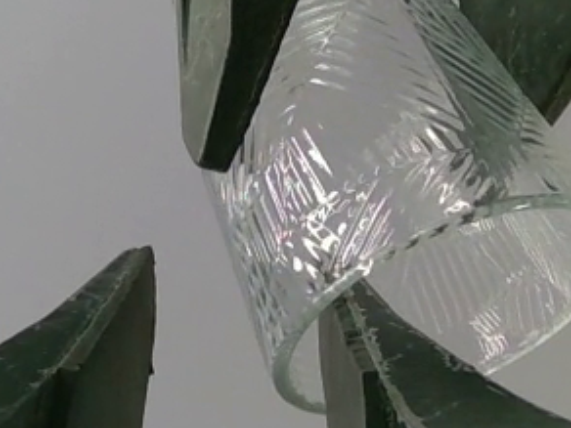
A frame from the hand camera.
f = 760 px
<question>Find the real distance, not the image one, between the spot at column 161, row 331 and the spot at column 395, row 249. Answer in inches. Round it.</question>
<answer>about 18 inches</answer>
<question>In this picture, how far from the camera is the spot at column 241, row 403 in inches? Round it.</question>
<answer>about 22 inches</answer>
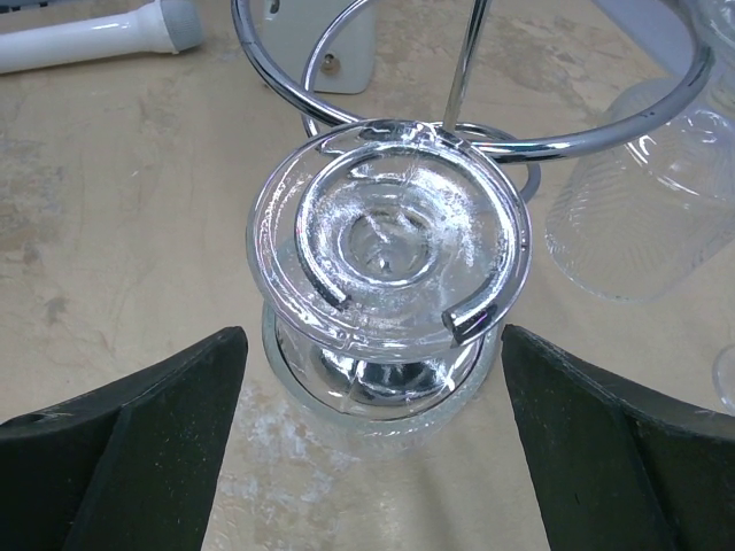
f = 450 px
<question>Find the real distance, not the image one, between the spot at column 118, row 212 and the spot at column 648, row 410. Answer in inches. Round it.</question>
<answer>about 16 inches</answer>
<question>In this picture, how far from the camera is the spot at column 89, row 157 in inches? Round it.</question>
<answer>about 16 inches</answer>
